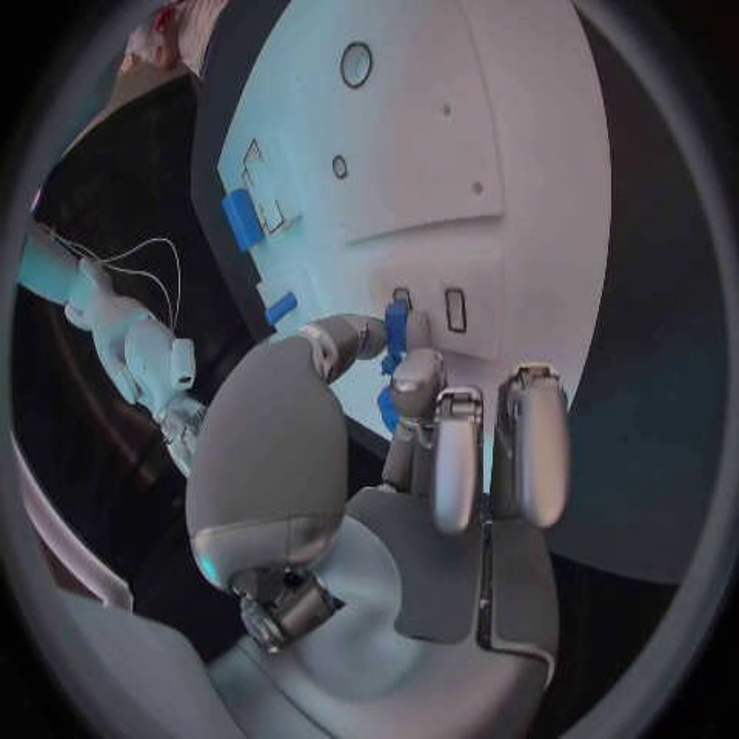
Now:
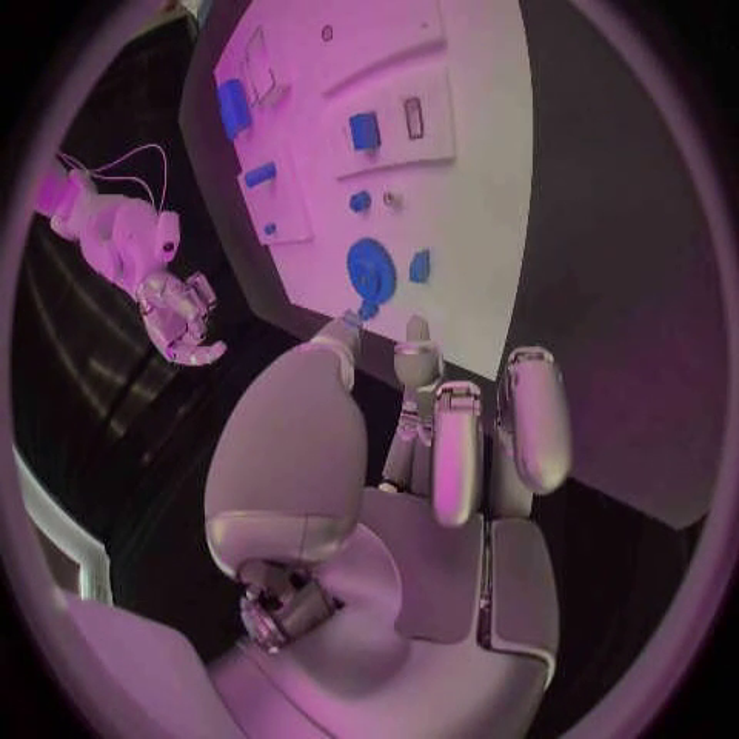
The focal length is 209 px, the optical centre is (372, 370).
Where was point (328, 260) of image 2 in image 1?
[358, 386]
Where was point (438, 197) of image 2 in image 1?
[477, 380]
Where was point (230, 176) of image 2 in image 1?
[247, 274]
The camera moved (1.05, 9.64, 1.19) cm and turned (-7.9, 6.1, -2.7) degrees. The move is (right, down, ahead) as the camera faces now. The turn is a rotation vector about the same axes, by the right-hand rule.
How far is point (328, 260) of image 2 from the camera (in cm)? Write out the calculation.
Match in image 1: (358, 386)
Lens distortion: too large to triangulate
Estimated depth ≈ 26.5 cm
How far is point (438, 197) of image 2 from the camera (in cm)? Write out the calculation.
Match in image 1: (477, 380)
Lens distortion: too large to triangulate
Estimated depth ≈ 13.7 cm
